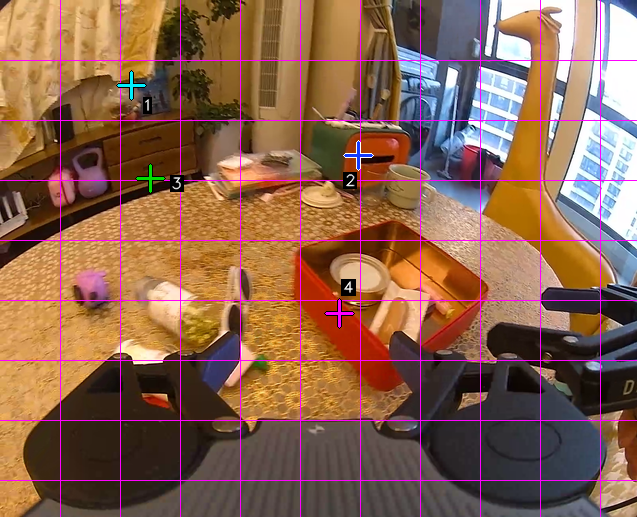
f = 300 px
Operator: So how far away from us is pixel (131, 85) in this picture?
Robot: 46.7 inches
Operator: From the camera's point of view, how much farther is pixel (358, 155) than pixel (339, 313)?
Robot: 11.0 inches
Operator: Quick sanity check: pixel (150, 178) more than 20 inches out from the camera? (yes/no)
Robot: yes
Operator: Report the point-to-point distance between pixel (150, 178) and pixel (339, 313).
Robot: 58.9 inches
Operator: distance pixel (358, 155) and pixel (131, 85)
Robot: 58.0 inches
